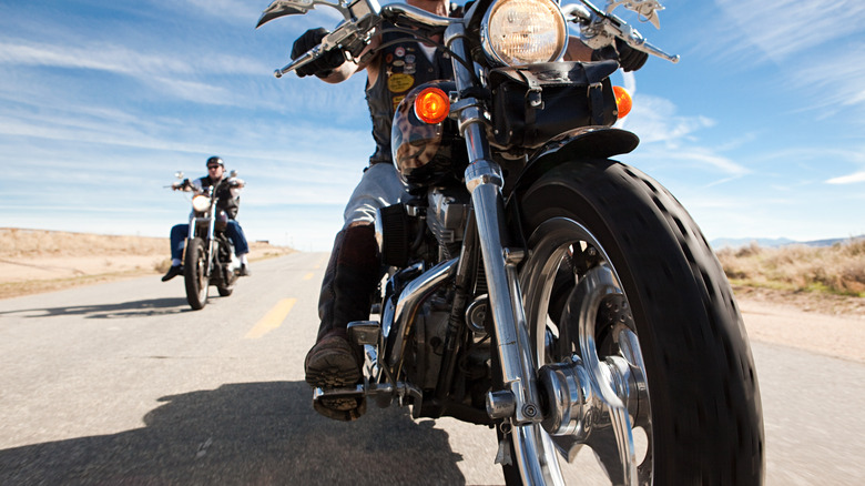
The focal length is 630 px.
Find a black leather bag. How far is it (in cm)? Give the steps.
Position in the image: (550, 101)
Edges: (492, 113), (611, 87)
Apparent size = sqrt((611 - 492)^2 + (113 - 87)^2) = 122 px
Physical size: about 23.2 cm
Distance = focal length * physical size / apparent size = 630 * 23.2 / 122 = 119.8 cm
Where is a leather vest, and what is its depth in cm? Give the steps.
Position in the image: (399, 83)
Edges: (369, 164), (417, 42)
Apparent size = sqrt((417 - 369)^2 + (164 - 42)^2) = 131 px
Physical size: about 37.8 cm
Distance = focal length * physical size / apparent size = 630 * 37.8 / 131 = 181.8 cm
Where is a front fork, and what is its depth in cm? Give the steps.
Position in the image: (495, 255)
Edges: (458, 22), (525, 422)
Apparent size = sqrt((525 - 458)^2 + (422 - 22)^2) = 406 px
Physical size: about 71.9 cm
Distance = focal length * physical size / apparent size = 630 * 71.9 / 406 = 111.6 cm
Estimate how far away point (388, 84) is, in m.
1.833
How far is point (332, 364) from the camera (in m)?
1.583
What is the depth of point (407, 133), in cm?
142.0
